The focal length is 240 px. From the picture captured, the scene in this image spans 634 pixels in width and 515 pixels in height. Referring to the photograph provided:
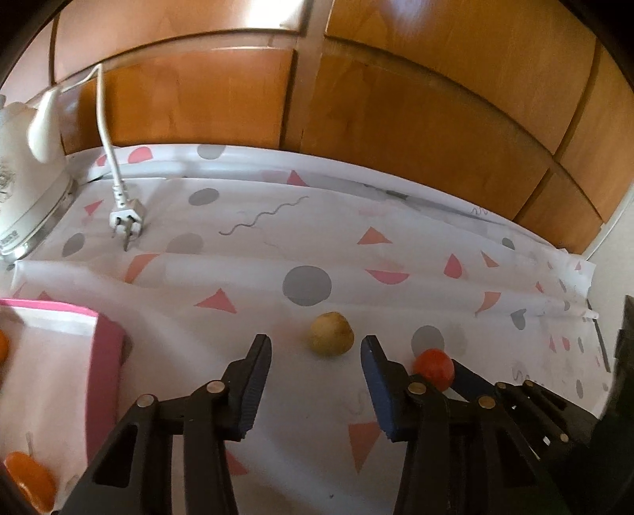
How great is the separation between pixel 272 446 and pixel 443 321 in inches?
5.96

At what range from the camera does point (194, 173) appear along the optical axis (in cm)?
22.0

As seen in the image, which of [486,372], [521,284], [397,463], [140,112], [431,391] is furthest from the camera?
[521,284]

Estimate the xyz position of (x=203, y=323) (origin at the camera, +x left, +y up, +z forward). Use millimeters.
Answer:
(65, -28, 130)

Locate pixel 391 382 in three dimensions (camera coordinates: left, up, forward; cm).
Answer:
(-2.9, -4.0, 8.1)

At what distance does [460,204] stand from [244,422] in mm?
321

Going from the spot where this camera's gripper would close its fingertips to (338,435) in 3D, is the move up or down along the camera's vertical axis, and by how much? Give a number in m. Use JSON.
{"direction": "down", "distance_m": 0.052}

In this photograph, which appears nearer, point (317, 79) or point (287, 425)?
point (287, 425)

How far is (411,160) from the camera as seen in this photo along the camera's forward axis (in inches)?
9.83

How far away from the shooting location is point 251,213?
199 millimetres

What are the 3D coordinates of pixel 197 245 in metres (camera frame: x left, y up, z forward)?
(0.088, 0.023, 0.168)

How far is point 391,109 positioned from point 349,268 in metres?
0.187

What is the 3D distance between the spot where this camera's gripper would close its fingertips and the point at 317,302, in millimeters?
30

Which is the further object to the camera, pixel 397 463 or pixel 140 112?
pixel 140 112

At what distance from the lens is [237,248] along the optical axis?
6.83 inches

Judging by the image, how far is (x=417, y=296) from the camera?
16.9cm

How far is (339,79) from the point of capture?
7.21 inches

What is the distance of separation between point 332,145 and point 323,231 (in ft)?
0.385

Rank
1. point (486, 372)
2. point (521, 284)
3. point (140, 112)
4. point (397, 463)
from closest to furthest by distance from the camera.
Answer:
point (397, 463) → point (486, 372) → point (140, 112) → point (521, 284)

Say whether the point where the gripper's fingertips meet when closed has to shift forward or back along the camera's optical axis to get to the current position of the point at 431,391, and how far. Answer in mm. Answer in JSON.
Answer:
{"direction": "back", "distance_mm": 58}

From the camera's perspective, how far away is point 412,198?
26.8 cm

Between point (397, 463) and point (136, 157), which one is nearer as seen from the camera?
point (397, 463)

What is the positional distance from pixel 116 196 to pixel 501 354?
35.4 cm

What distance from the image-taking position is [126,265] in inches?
5.38

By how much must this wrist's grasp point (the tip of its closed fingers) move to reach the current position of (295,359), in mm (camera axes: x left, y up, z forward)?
(11, -13, 2)

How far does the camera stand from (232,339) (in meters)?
0.129

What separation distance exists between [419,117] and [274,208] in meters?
0.189
